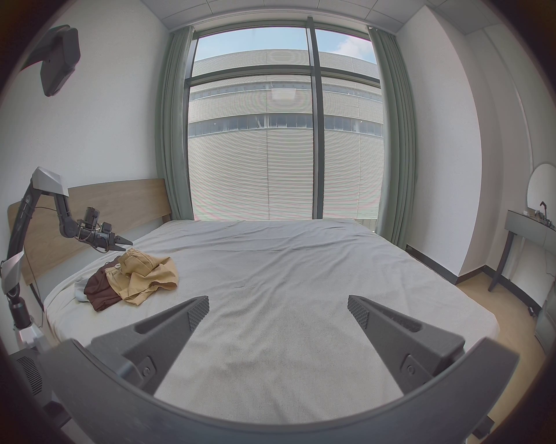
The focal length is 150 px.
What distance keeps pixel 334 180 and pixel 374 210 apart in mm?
598

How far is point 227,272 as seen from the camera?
62.0 cm

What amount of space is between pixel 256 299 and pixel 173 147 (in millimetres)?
1598

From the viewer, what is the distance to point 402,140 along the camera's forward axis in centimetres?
115.3

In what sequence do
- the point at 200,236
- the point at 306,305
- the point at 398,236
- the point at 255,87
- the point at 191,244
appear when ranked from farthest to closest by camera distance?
the point at 398,236 > the point at 255,87 > the point at 200,236 > the point at 191,244 > the point at 306,305

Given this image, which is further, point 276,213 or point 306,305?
point 276,213

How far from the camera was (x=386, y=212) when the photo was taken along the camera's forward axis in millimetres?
1371

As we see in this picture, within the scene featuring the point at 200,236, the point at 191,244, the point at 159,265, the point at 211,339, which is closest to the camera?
the point at 211,339

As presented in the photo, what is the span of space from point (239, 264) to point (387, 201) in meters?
1.54

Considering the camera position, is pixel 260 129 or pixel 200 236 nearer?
pixel 200 236

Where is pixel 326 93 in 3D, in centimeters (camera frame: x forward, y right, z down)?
(122.0, 51.3, -134.5)

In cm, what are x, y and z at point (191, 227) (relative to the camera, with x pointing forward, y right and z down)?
(123.1, -77.3, 4.8)

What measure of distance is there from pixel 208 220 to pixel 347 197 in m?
1.55

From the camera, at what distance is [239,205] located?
1591mm

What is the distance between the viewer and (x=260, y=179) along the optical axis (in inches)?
60.40

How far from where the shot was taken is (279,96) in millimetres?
1304

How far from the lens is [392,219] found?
1.38 meters

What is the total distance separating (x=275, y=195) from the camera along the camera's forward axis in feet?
5.19

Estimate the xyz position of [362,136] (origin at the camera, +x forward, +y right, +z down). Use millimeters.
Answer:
(1313, 900, -908)

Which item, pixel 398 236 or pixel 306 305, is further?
pixel 398 236

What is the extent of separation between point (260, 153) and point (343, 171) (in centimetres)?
87.5

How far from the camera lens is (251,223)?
135.6 cm

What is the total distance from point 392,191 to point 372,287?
4.316ft
